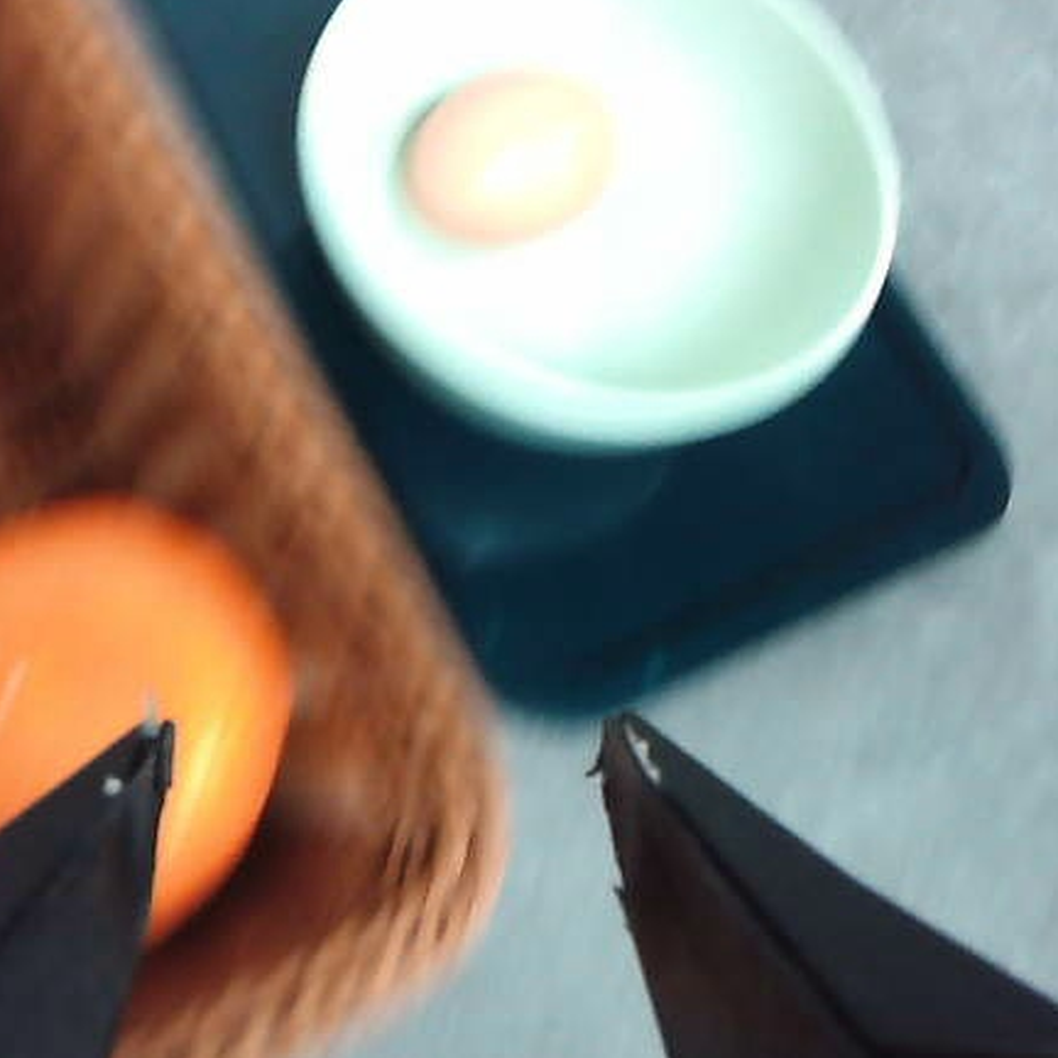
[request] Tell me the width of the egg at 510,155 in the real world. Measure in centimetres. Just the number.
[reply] 5.7
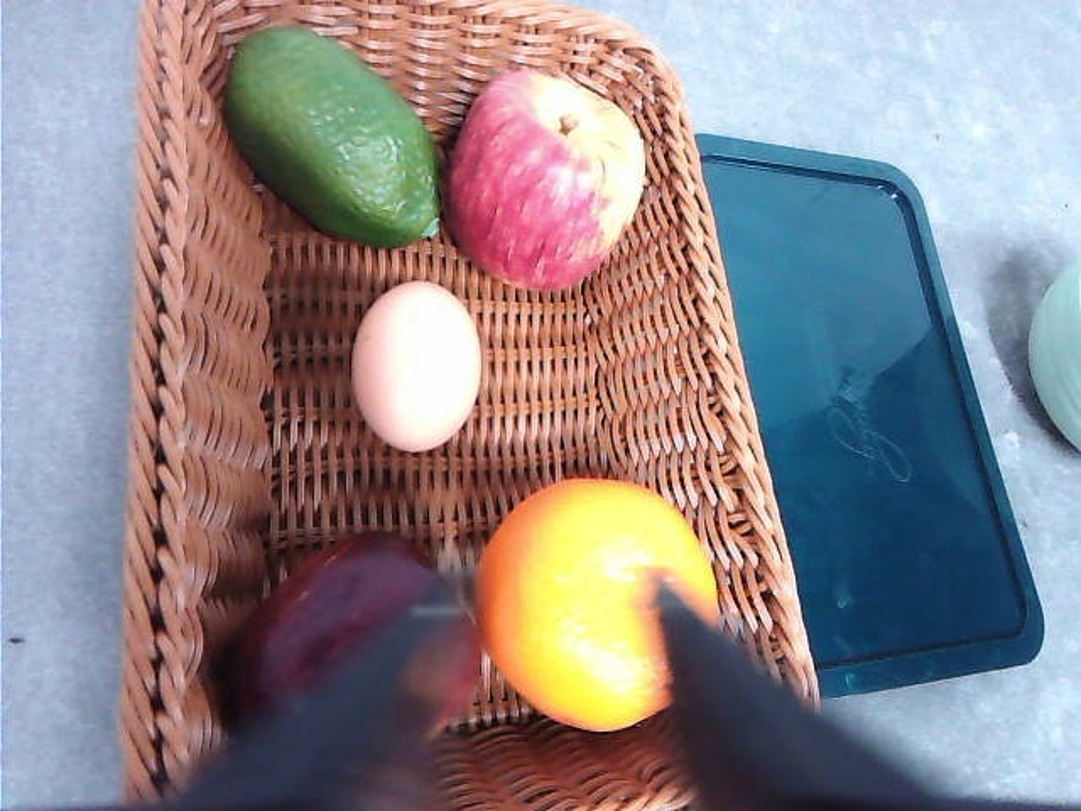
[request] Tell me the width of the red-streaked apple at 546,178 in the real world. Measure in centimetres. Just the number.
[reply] 6.6
